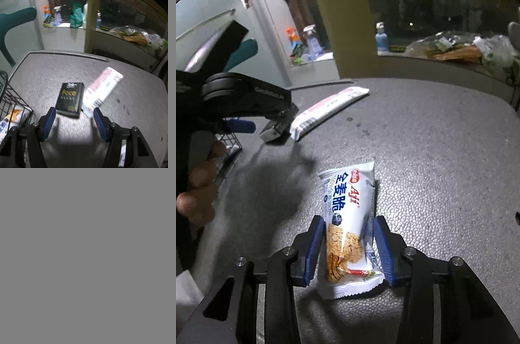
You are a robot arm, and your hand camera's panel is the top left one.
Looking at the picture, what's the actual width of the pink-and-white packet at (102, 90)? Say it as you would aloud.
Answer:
five centimetres
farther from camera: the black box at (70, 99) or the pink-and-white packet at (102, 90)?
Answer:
the pink-and-white packet
